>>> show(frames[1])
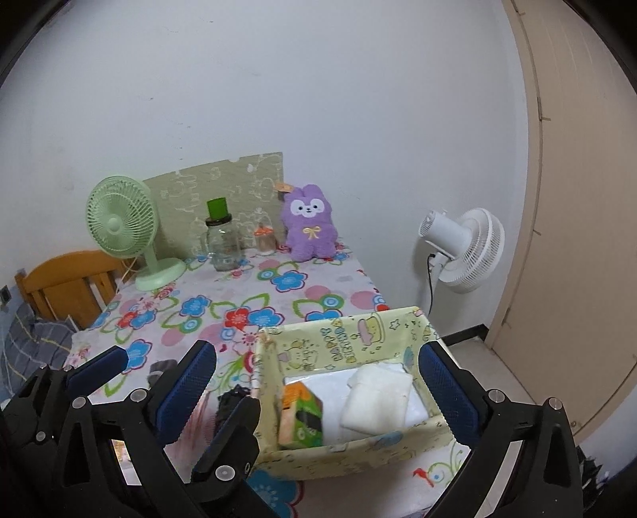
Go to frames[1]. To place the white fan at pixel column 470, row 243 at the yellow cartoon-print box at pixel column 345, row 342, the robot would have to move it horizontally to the left in the image.
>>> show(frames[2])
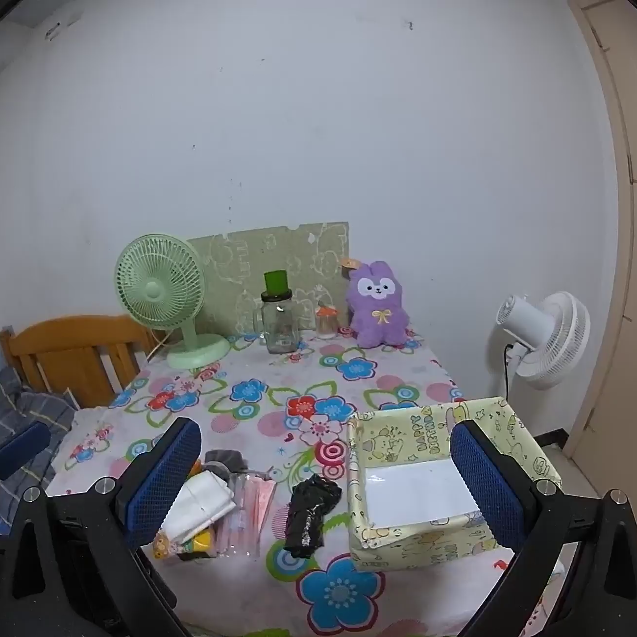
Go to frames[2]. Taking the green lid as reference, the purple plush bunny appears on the right side in the photo.
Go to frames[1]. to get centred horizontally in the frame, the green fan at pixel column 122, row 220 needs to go right.
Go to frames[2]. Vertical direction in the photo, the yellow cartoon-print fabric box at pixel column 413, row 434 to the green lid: up.
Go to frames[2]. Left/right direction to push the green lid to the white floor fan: right.
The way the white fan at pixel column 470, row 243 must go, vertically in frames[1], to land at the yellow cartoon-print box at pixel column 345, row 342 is down.
